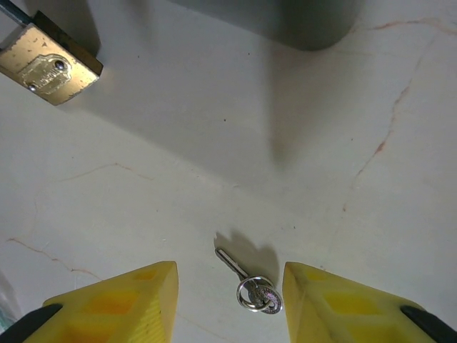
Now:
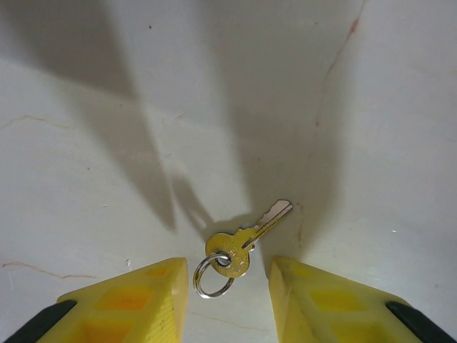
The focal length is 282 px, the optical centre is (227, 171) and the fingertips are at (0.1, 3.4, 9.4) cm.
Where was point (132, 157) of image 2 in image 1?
[195, 208]
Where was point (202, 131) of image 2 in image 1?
[253, 200]
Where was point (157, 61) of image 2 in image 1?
[226, 144]
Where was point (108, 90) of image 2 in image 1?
[184, 157]
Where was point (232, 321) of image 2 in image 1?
out of view
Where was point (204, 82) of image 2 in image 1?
[260, 165]
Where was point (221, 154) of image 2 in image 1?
[266, 219]
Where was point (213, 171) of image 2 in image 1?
[256, 231]
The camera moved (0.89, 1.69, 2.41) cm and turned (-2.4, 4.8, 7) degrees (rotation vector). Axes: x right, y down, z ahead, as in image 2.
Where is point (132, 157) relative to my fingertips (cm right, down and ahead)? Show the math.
Same point in image 1: (195, 208)
Lens distortion: small
With the camera's turn undone = (195, 208) rotated by (2.4, -4.8, -7) degrees = (175, 202)
Disparity in y = 202 - 157 = 45 px
Pixels from centre = 202 - 171 = 31 px
Depth = (focal length * move down - pixels from centre * move ahead) / disparity = (282 * 1.69 - 31 * 2.41) / 45 = (476.58 - 74.71) / 45 = 401.87 / 45 = 8.9 cm
Right of the camera = (x - centre x) * depth / focal length = (132 - 227) * 8.9 / 282 = -3.0 cm
Down from the camera = (y - centre y) * depth / focal length = (157 - 171) * 8.9 / 282 = -0.4 cm
From the fingertips = (right, down, depth) - fingertips = (-3.0, -0.4, 8.9) - (0.1, 3.4, 9.4) = (-3.1, -3.8, -0.5) cm
Between the fingers? no
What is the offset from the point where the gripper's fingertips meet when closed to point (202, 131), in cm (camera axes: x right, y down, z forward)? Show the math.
Same point in image 1: (253, 200)
Lens distortion: small
With the camera's turn undone = (253, 200) rotated by (2.4, -4.8, -7) degrees = (232, 186)
Disparity in y = 186 - 131 = 55 px
Pixels from centre = 186 - 171 = 15 px
Depth = (focal length * move down - pixels from centre * move ahead) / disparity = (282 * 1.69 - 15 * 2.41) / 55 = (476.58 - 36.15) / 55 = 440.43 / 55 = 8.0 cm
Right of the camera = (x - centre x) * depth / focal length = (202 - 227) * 8.0 / 282 = -0.7 cm
Down from the camera = (y - centre y) * depth / focal length = (131 - 171) * 8.0 / 282 = -1.1 cm
From the fingertips = (right, down, depth) - fingertips = (-0.7, -1.1, 8.0) - (0.1, 3.4, 9.4) = (-0.8, -4.5, -1.4) cm
Between the fingers? no
